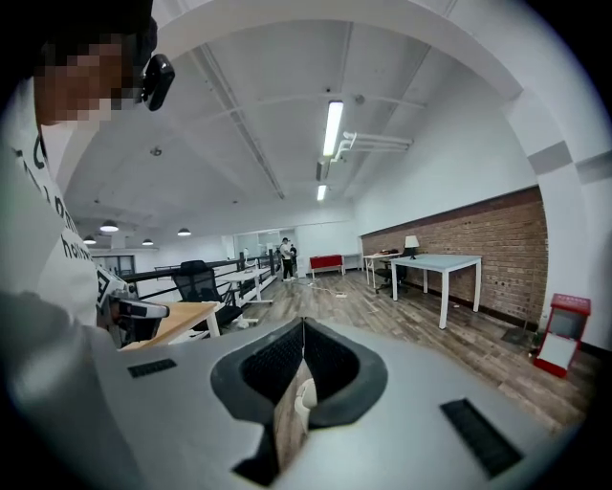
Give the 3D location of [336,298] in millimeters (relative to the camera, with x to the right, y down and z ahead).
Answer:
(674, 1049, 2916)

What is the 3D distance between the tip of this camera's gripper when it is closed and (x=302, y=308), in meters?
2.677

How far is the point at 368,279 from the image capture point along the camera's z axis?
143.32 inches

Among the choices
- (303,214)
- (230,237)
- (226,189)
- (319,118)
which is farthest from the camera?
(303,214)

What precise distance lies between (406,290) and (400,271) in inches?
19.63

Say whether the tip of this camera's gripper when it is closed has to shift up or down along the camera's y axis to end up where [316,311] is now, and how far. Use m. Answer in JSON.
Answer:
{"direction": "down", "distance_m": 1.034}

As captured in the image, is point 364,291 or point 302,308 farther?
point 364,291

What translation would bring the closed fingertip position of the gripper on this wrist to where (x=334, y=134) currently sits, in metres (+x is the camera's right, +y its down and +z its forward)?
(0.487, -1.871, 1.825)

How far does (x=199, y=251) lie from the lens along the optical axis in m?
5.358

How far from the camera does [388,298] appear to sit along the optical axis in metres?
2.424

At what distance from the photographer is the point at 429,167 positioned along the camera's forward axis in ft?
5.587

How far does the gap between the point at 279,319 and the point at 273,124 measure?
341.8cm

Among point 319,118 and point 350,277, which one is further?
point 350,277

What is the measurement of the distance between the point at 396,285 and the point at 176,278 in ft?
10.660

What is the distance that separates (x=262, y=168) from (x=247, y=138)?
1.139 m

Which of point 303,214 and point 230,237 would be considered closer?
point 230,237

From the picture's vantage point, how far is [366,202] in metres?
4.439

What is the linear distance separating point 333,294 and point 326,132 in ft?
10.363

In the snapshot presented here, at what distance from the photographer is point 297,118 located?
6.688 feet

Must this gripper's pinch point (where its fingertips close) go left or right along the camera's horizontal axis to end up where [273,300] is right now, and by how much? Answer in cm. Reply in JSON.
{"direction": "left", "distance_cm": 71.4}

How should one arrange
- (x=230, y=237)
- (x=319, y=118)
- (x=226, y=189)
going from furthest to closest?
(x=230, y=237), (x=226, y=189), (x=319, y=118)

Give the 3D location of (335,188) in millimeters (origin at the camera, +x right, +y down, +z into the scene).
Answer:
(1108, -2152, 4870)

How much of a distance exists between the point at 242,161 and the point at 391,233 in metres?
4.235

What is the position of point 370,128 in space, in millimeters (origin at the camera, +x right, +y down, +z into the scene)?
(1265, -2280, 2144)

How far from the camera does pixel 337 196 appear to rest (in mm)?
5685

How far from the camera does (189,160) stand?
2578 millimetres

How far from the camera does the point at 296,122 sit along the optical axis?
2.123 meters
